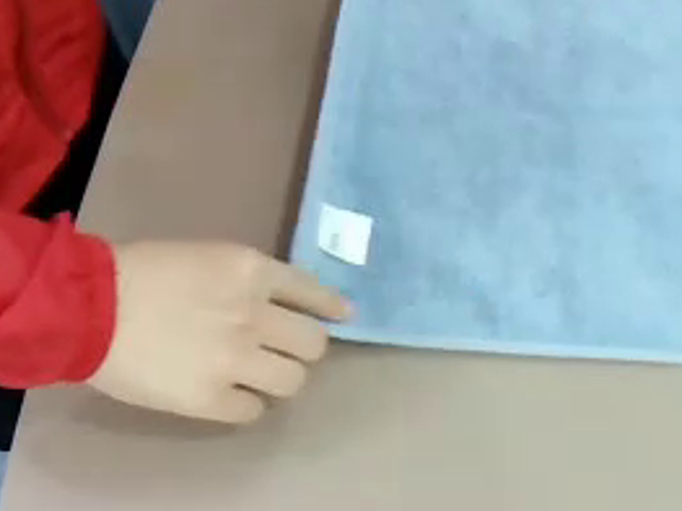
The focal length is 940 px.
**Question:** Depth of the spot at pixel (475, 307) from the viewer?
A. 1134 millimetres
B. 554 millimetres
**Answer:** B. 554 millimetres

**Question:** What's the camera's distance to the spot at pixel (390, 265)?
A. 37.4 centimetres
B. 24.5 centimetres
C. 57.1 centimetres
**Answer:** C. 57.1 centimetres

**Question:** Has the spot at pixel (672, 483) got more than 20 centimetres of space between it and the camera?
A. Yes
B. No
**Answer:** A. Yes

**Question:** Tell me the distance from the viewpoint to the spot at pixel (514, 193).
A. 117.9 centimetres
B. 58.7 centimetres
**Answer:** B. 58.7 centimetres

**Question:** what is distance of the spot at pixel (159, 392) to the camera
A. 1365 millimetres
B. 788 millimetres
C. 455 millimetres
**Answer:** C. 455 millimetres

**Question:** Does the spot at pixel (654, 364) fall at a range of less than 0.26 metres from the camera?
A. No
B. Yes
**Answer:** A. No

